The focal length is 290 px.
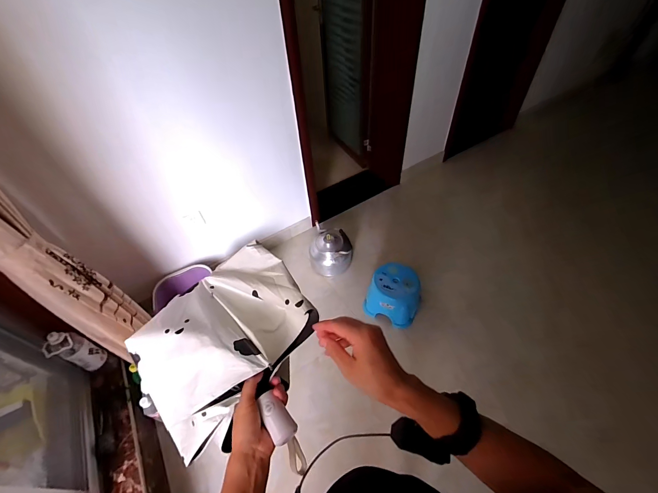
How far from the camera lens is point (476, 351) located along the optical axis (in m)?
1.693

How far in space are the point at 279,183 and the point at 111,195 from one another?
0.796 m

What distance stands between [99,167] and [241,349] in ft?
4.447

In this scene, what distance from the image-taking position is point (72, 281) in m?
0.958

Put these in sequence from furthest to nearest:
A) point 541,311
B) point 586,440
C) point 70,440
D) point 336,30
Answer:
point 336,30
point 541,311
point 586,440
point 70,440

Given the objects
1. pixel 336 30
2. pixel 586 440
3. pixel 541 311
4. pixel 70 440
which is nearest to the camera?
pixel 70 440

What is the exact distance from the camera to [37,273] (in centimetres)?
86.9

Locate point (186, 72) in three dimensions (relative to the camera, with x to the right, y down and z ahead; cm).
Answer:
(-62.2, -75.9, 127.0)

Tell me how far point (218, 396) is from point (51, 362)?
1159 mm

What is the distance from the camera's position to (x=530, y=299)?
5.032 ft

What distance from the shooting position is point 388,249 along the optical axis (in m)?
1.942

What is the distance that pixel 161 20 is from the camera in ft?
3.736

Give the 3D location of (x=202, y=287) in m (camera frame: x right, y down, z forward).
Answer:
(-0.207, 0.068, 0.477)

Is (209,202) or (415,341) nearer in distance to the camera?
(415,341)

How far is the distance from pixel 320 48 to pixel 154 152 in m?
1.785

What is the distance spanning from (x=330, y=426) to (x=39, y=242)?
1233 mm

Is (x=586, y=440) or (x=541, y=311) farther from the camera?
(x=541, y=311)

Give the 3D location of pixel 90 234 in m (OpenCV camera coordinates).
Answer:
(-1.090, -0.054, 1.331)

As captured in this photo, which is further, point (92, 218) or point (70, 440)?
point (92, 218)

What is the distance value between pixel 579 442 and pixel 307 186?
179.4cm

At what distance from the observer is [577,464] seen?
1256 millimetres

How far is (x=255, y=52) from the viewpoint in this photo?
4.142 ft

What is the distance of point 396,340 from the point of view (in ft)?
4.347
